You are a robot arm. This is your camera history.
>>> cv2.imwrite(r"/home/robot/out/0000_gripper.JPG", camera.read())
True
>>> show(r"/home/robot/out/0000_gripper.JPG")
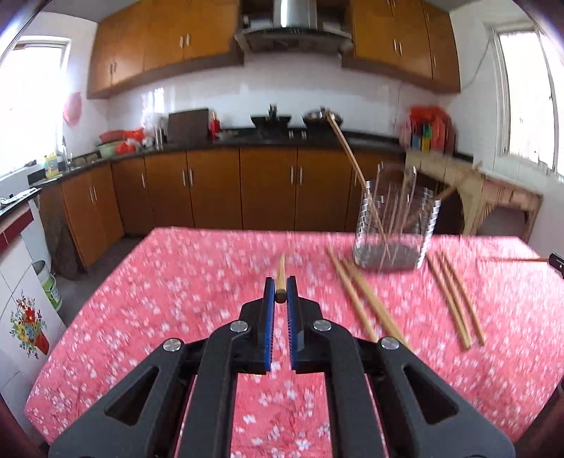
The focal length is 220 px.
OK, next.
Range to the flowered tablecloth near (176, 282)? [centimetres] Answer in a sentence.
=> The flowered tablecloth near (176, 282) appears at a camera distance of 29.5 centimeters.
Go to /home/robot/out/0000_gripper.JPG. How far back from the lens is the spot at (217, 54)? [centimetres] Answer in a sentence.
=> The spot at (217, 54) appears at a camera distance of 115.9 centimeters.
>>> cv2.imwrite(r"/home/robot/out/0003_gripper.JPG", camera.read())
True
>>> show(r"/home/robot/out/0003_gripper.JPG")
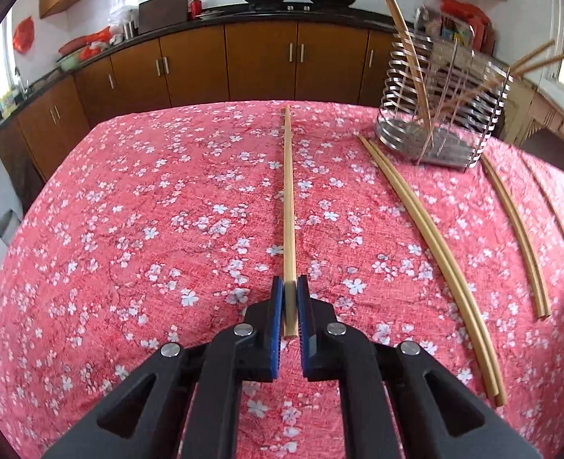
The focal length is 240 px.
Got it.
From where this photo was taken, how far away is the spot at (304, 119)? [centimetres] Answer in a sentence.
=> The depth of the spot at (304, 119) is 25.1 centimeters.
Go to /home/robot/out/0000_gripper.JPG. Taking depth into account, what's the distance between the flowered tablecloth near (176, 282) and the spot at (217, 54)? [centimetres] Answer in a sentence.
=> A straight line from the flowered tablecloth near (176, 282) to the spot at (217, 54) would be 163.0 centimeters long.
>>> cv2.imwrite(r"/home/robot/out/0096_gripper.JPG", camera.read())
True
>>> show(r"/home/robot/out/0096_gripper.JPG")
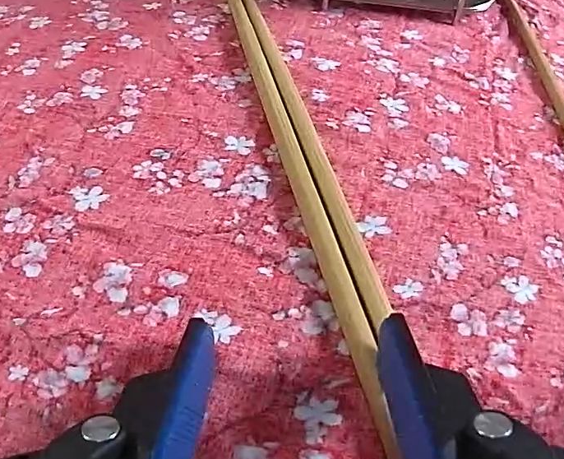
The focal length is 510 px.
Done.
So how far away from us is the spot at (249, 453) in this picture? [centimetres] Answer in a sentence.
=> In camera coordinates, the spot at (249, 453) has a depth of 11.1 centimeters.
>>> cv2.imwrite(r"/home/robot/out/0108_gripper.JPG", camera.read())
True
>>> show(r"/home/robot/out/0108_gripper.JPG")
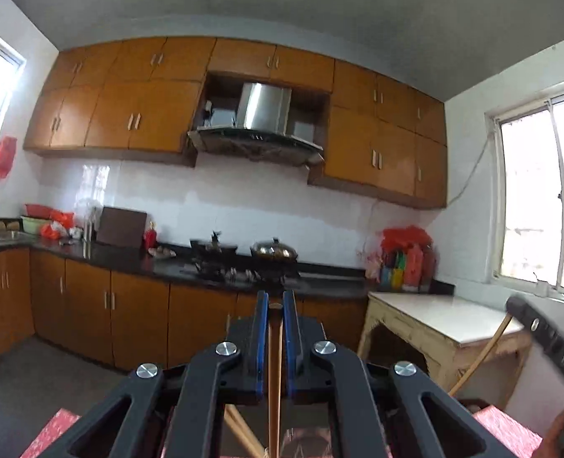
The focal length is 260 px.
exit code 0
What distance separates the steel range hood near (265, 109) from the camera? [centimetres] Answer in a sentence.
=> In this image, the depth of the steel range hood near (265, 109) is roughly 156.8 centimeters.
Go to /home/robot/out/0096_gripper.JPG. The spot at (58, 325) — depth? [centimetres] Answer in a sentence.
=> Seen from the camera, the spot at (58, 325) lies at a depth of 12.4 centimeters.
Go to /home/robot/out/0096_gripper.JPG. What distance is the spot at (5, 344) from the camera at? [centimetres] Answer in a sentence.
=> In camera coordinates, the spot at (5, 344) has a depth of 11.9 centimeters.
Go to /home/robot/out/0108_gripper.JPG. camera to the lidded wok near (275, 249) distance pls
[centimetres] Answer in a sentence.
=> From where the picture was taken, the lidded wok near (275, 249) is about 154.8 centimeters away.
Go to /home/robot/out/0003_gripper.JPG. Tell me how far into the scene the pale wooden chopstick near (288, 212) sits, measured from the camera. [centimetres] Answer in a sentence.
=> The pale wooden chopstick near (288, 212) lies at roughly 15.7 centimeters from the camera.
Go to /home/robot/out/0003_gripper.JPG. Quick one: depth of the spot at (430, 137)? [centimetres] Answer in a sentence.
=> Measured from the camera, the spot at (430, 137) is 18.3 centimeters away.
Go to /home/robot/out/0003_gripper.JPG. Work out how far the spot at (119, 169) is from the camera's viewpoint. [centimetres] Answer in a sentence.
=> In camera coordinates, the spot at (119, 169) has a depth of 19.8 centimeters.
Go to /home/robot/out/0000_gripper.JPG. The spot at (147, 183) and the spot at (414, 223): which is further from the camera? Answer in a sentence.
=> Checking the spot at (147, 183) against the spot at (414, 223), the farther from the camera turns out to be the spot at (147, 183).
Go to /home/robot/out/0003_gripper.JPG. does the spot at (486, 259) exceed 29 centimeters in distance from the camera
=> nope
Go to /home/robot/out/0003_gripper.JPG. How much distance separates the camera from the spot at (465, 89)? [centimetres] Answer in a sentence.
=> The spot at (465, 89) lies at roughly 14.9 centimeters from the camera.
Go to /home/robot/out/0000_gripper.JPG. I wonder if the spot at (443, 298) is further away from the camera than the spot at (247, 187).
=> nope
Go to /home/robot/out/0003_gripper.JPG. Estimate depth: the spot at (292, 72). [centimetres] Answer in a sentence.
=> The spot at (292, 72) has a depth from the camera of 105.2 centimeters.
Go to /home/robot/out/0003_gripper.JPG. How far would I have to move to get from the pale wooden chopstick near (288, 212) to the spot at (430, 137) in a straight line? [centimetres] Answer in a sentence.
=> The direct distance between the pale wooden chopstick near (288, 212) and the spot at (430, 137) works out to 15.8 centimeters.
